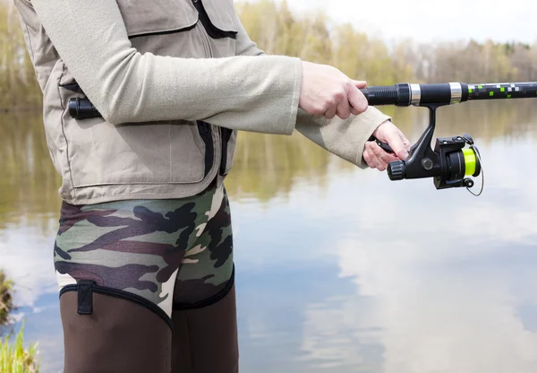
(1) The reel body — how wide is it in reality? Reply in plain English.
Solution: Width-wise, the reel body comes in at 14 cm.
(2) The rod grip at x=380, y=95 — how wide is it in reality? Reply in plain English.
Solution: Width-wise, the rod grip at x=380, y=95 comes in at 3 cm.
(3) how long the vest pocket at x=133, y=151 in real life
Reply in plain English.
Solution: Lengthwise, the vest pocket at x=133, y=151 comes in at around 22 cm.
(4) Calculate the distance from the vest pocket at x=133, y=151 to the rod grip at x=380, y=95. Reply in plain English.
Solution: The vector from the vest pocket at x=133, y=151 to the rod grip at x=380, y=95 has a length of 40 cm.
(5) What's the distance between the reel body at x=438, y=159 and the camouflage shorts at x=150, y=248? Reply in plain English.
Solution: Measured point to point, the reel body at x=438, y=159 and the camouflage shorts at x=150, y=248 are 52 cm apart.
